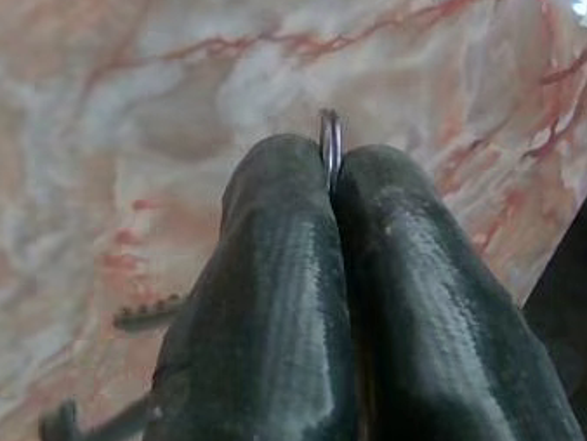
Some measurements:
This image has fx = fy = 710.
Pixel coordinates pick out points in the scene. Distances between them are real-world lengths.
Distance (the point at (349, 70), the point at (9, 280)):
23cm.
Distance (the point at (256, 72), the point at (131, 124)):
8cm.
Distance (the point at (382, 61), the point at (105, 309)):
23cm.
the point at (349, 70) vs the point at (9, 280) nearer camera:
The point at (9, 280).
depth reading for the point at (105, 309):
41cm.
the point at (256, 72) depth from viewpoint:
38cm.
